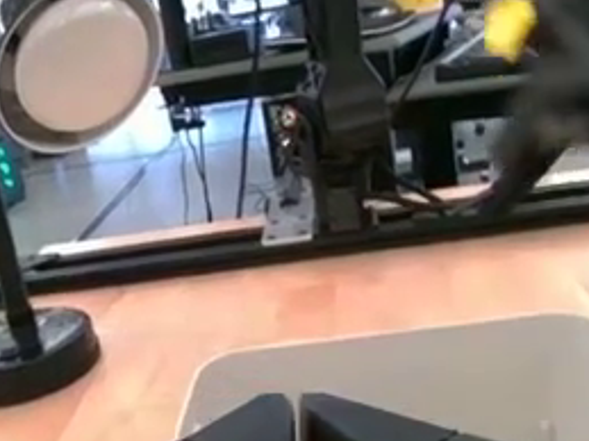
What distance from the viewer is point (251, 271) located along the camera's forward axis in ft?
2.363

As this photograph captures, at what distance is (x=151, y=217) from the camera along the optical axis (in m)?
3.312

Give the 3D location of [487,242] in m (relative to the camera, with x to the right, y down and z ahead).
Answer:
(0.176, 0.022, 0.702)

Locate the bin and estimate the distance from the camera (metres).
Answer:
[440,387], 0.380 metres

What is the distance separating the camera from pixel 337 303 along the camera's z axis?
61.8 cm

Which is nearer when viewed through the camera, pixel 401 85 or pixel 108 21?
pixel 108 21

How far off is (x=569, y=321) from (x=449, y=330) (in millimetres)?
56

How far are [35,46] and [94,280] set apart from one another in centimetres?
34.2

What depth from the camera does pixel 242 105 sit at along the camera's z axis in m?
1.350

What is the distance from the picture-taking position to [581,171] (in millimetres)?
796

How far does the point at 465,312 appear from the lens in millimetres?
570

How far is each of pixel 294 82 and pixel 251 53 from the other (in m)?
0.093

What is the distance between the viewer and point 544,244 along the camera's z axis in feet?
2.229

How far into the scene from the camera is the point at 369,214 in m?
0.747

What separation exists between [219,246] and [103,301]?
0.138 meters

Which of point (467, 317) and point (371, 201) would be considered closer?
point (467, 317)

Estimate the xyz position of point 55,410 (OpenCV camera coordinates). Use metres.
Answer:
(-0.173, 0.137, 0.509)

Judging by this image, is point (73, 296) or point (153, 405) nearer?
point (153, 405)
